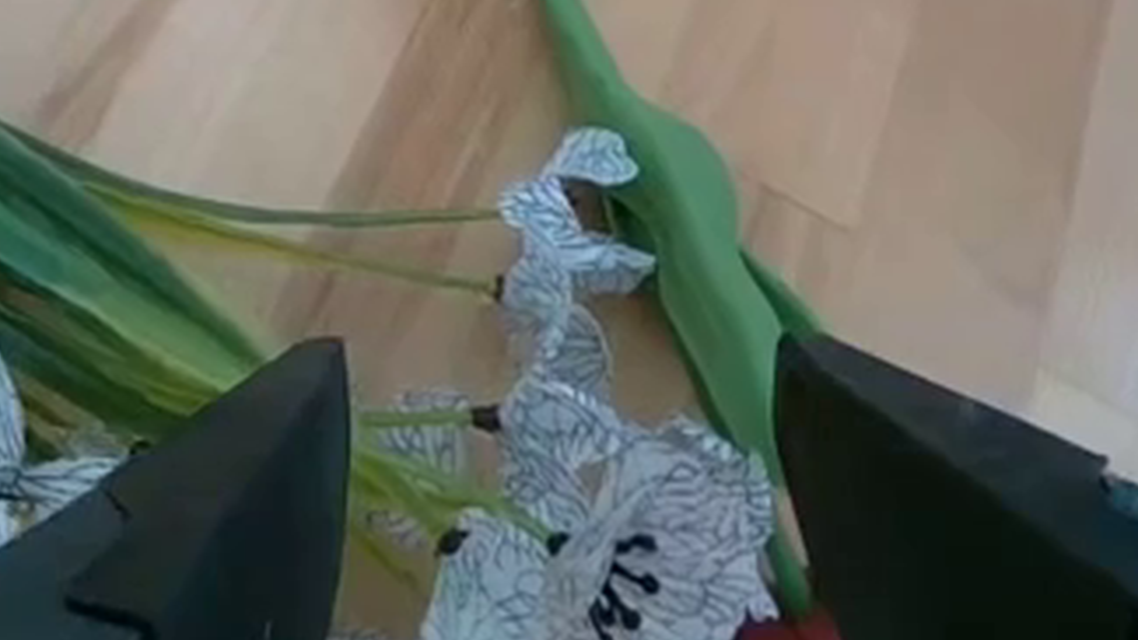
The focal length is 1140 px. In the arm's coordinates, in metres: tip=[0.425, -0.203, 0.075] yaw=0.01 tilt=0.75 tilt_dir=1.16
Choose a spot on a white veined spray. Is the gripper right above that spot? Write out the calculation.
White veined spray: at (583, 557)
Where the gripper would land: (349, 466)
Gap right in the picture ~ 0.026 m
Gap up in the picture ~ -0.013 m
Picture right, in the arm's axes = (cos(yaw), sin(yaw)) = (cos(0.01), sin(0.01)) = (1.000, 0.010)
Picture up, in the arm's axes = (-sin(yaw), cos(yaw)) = (-0.010, 1.000)
Move = gap right * picture right + gap up * picture up = 0.026 * (1.000, 0.010) + (-0.013) * (-0.010, 1.000) = (0.026, -0.013) m
Goal = tip + move = (0.425, -0.203) + (0.026, -0.013) = (0.451, -0.216) m
Length of the move = sqrt(0.026**2 + (-0.013)**2) = 0.029 m
Lined up (within 0.02 m)? 0.029 >= 0.02, so no
